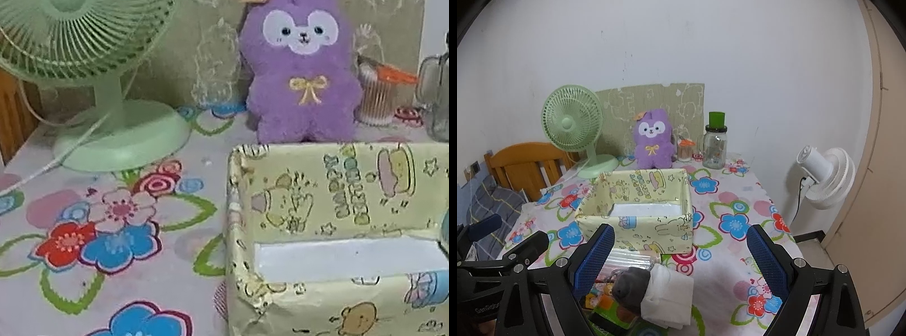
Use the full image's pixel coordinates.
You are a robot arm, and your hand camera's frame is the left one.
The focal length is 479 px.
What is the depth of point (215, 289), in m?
0.372
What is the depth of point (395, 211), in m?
0.398
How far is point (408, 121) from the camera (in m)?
0.644
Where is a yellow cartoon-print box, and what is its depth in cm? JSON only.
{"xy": [382, 324], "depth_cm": 25.4}
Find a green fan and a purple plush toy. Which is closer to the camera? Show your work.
Green fan: at (79, 13), depth ≈ 38.3 cm
Purple plush toy: at (300, 68), depth ≈ 53.8 cm
Comparison: 38.3 < 53.8
Closer to the camera: green fan
